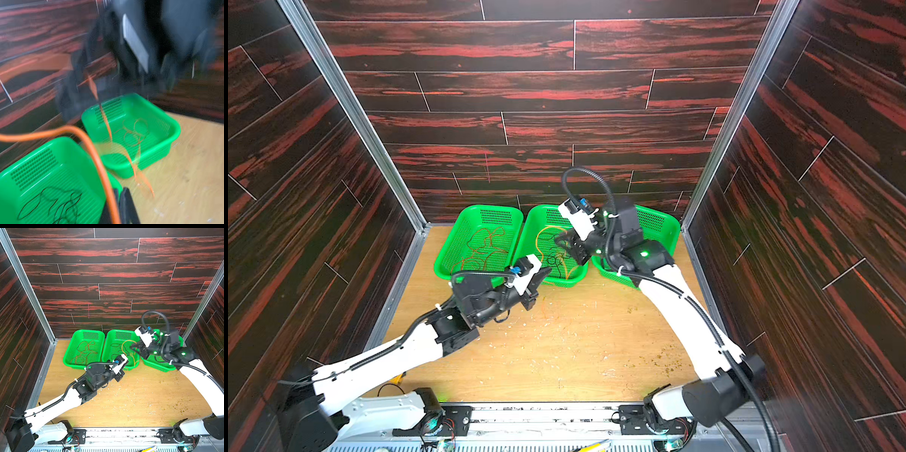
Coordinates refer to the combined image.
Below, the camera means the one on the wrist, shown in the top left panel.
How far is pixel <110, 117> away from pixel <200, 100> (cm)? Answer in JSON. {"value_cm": 39.6}
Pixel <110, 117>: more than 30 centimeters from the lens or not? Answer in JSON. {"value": true}
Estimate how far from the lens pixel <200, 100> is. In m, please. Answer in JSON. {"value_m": 0.633}
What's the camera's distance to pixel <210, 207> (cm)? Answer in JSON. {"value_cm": 36.9}
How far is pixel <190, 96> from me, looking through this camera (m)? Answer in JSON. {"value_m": 0.652}
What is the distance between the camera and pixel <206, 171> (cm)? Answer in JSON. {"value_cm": 44.2}
